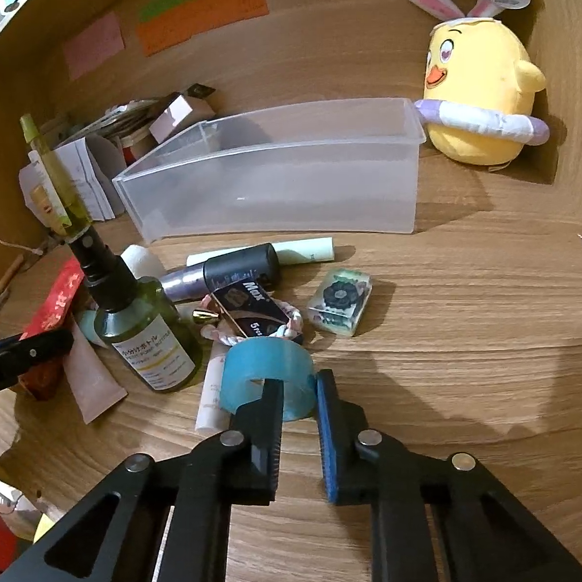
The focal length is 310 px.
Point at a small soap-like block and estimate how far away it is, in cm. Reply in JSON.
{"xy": [337, 305], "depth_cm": 15.5}
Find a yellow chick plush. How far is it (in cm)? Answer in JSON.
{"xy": [479, 74], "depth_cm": 17.7}
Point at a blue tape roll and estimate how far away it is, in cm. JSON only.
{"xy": [252, 360], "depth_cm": 11.0}
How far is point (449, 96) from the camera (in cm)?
21.0
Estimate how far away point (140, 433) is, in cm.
13.8
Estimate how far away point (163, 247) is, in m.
0.270
